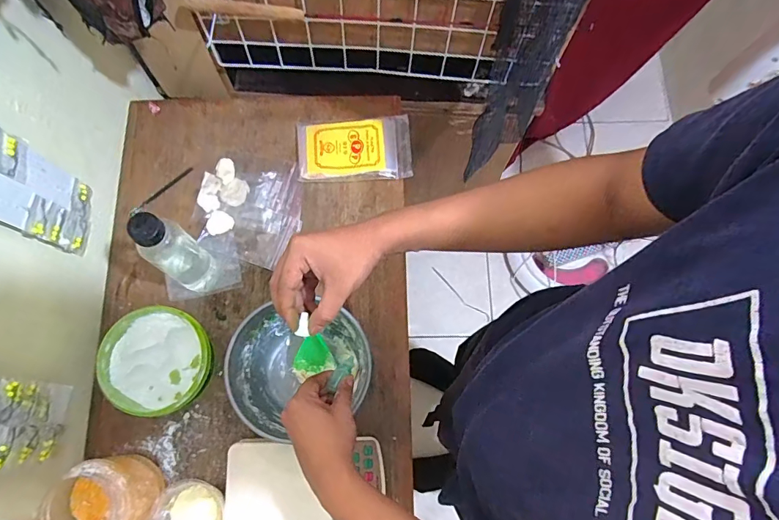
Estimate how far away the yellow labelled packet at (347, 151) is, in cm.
76.9
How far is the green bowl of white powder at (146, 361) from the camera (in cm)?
66.5
